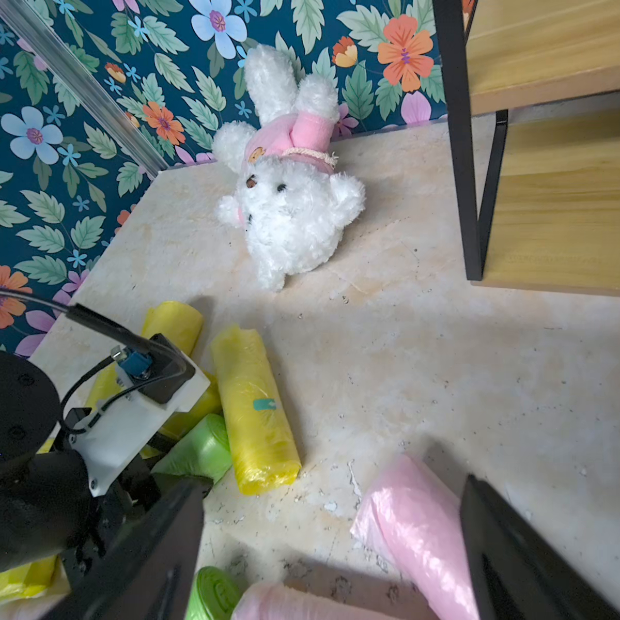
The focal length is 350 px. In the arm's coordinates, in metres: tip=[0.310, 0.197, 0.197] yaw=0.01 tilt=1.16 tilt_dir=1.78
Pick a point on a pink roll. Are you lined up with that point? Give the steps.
Pink roll: pixel (416, 525)
Going straight down, the gripper lands at: (434, 547)
Error right in the image ≈ -0.009 m
Error up in the image ≈ 0.010 m
Image right, in the arm's axes = (cos(yaw), sin(yaw)) = (cos(0.01), sin(0.01)) = (1.000, 0.010)
Image up, in the arm's axes = (-sin(yaw), cos(yaw)) = (-0.010, 1.000)
Move = error right * image right + error up * image up = -0.009 * (1.000, 0.010) + 0.010 * (-0.010, 1.000) = (-0.009, 0.010) m
Goal = tip + move = (0.310, 0.197) + (-0.009, 0.010) = (0.301, 0.207) m
Length of the move = sqrt((-0.009)^2 + 0.010^2) = 0.013 m
Lined up (within 0.02 m)? 0.013 < 0.02, so yes
